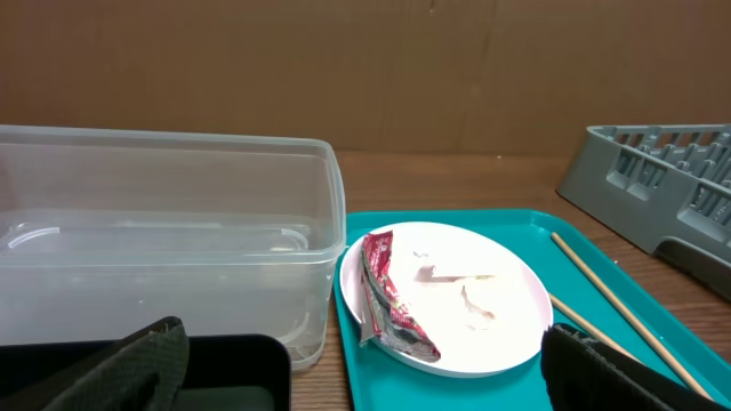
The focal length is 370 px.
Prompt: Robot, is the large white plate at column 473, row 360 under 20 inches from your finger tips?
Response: Yes

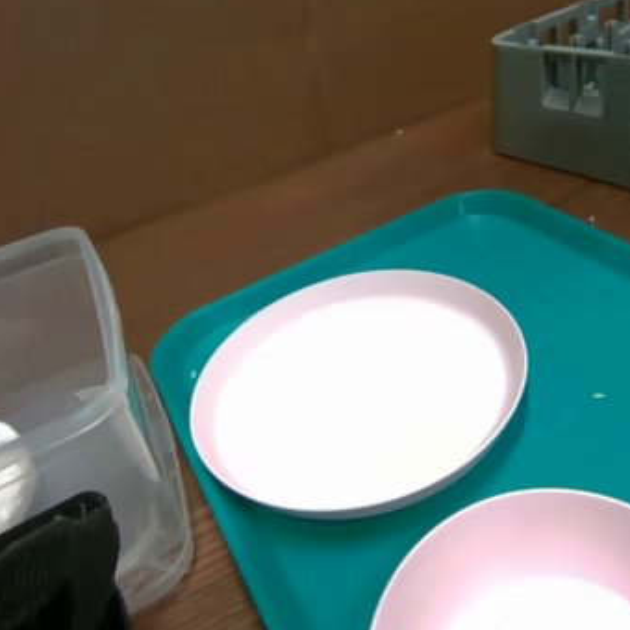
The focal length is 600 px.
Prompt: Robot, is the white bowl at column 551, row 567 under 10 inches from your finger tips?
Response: Yes

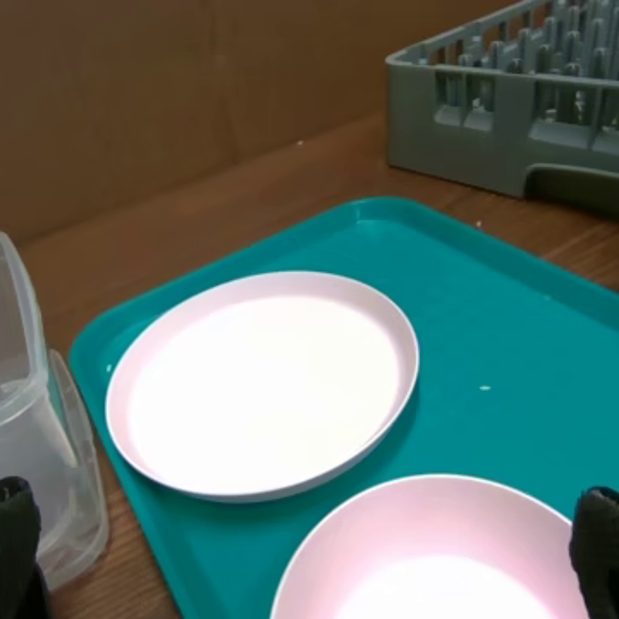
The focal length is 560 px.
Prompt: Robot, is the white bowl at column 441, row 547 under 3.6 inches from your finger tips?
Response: No

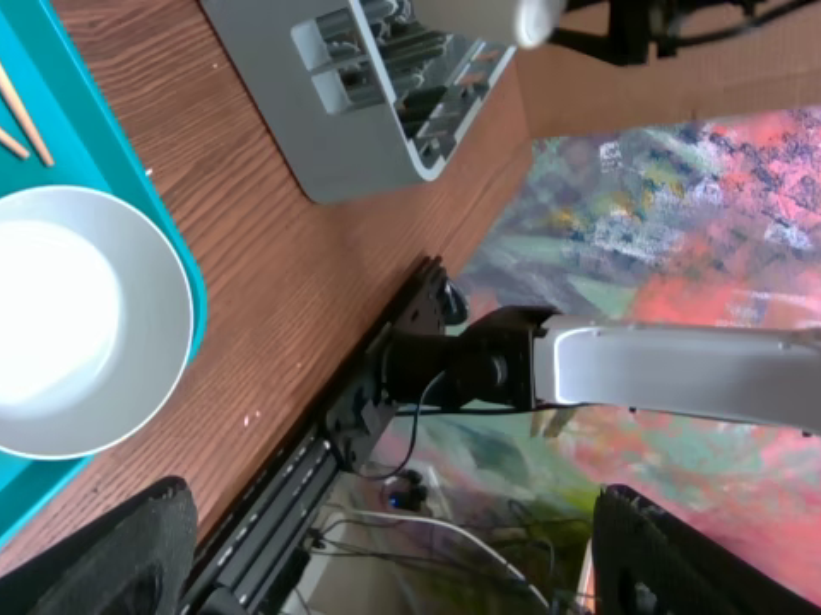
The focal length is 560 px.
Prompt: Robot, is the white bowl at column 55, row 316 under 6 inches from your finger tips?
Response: No

